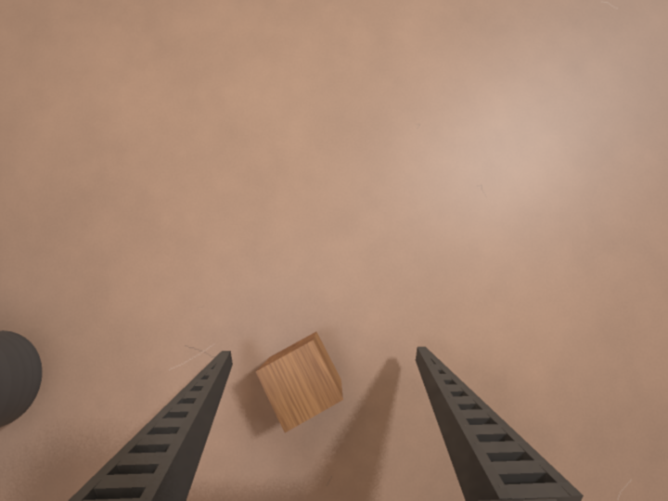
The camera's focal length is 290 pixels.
Operator: From the camera, how far is the block near <301, 381>? In millimetres, please. A rough figure will do. Spell it out.
Robot: One hundred ten millimetres.
Operator: Could you work out the distance between the block near <301, 381> and the point at <352, 74>? In millimetres, please. A rough figure will do. Spell it out.
Robot: One hundred fifty-three millimetres.
Operator: The point at <352, 74> — depth? In millimetres, please. A rough figure will do. Spell it out.
Robot: One hundred fifty-four millimetres.
Operator: Depth of the point at <366, 47> from the viewer? In millimetres, please. A rough figure will do. Spell it out.
Robot: One hundred fifty-seven millimetres.
Operator: The point at <47, 344> is how far from the point at <404, 190>? In millimetres, please. A rough figure will do. Spell it out.
Robot: One hundred eighty-six millimetres.
